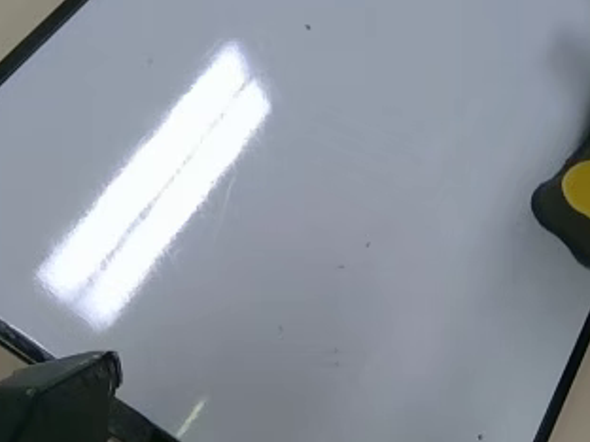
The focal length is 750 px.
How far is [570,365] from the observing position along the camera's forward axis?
0.206 metres

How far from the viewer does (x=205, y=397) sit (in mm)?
173

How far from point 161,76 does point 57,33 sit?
0.027 meters

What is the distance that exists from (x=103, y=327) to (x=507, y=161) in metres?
0.127

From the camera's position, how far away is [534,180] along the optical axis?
0.225 metres

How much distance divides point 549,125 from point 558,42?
31 mm

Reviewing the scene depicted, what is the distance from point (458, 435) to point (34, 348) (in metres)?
0.107

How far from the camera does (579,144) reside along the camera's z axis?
0.236m

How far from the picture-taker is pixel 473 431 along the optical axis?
0.189 metres

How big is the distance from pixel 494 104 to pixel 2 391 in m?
0.186

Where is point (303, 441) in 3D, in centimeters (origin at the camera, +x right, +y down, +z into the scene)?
(0.2, 5.4, 17.6)

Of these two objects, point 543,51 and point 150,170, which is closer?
point 150,170

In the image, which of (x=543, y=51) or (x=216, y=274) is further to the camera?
(x=543, y=51)

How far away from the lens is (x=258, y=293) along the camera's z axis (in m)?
0.187

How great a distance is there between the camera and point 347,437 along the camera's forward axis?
0.588 ft

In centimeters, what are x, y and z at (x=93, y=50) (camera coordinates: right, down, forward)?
(-5.1, -4.3, 19.4)

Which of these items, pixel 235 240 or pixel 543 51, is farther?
pixel 543 51

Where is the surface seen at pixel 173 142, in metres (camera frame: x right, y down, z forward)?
(-0.031, -0.020, 0.194)

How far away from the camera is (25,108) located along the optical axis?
18.4 cm

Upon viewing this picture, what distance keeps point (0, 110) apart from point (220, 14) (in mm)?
64

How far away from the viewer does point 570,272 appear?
0.217m
